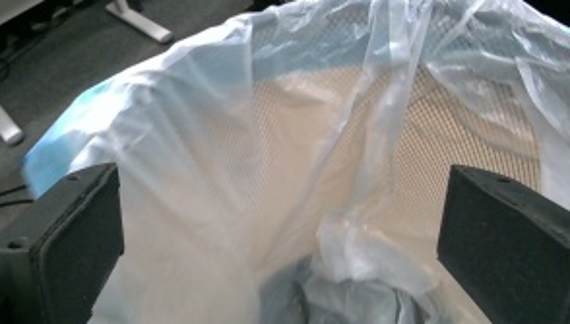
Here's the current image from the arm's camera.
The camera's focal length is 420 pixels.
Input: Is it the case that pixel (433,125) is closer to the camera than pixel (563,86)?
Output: no
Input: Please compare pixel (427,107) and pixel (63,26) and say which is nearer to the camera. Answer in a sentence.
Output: Weighing pixel (427,107) against pixel (63,26) for camera distance, the nearer is pixel (427,107).
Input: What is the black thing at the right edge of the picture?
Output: It's one of the gripper's jaws.
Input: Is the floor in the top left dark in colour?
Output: Yes, the floor there is dark grey.
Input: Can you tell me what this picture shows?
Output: The picture looks down between two black gripper jaws into a mesh bin lined with a translucent plastic bag, with some crumpled grey material at the bottom.
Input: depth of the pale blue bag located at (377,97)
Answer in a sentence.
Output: The distance from the camera to the pale blue bag located at (377,97) is 26.3cm.
